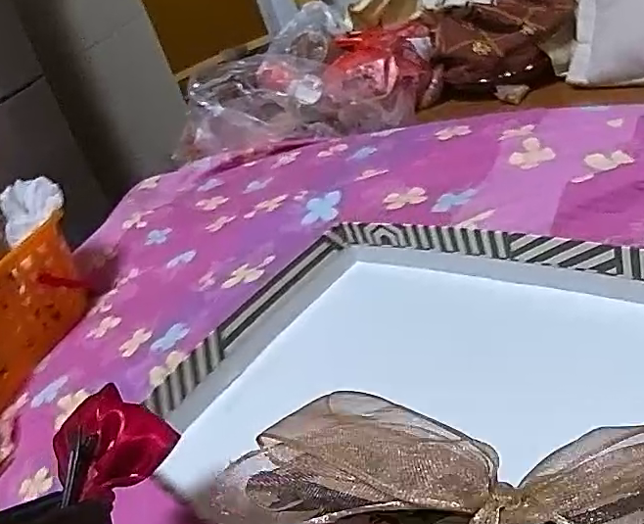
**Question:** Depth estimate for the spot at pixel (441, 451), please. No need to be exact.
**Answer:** 125 millimetres.

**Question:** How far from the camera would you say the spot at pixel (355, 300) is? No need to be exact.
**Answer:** 418 millimetres.

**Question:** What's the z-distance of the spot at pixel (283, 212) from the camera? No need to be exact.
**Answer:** 640 millimetres.

